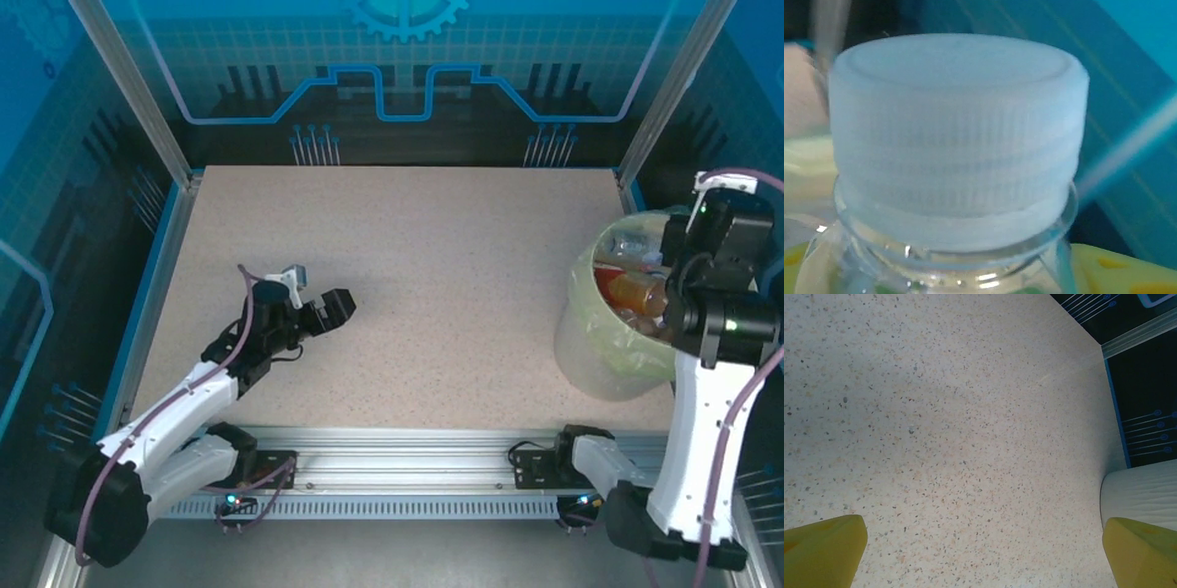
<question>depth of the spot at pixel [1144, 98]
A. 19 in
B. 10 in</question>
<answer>B</answer>
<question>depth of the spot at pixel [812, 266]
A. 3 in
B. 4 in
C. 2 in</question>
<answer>A</answer>
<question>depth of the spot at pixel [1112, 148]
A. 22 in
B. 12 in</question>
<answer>B</answer>
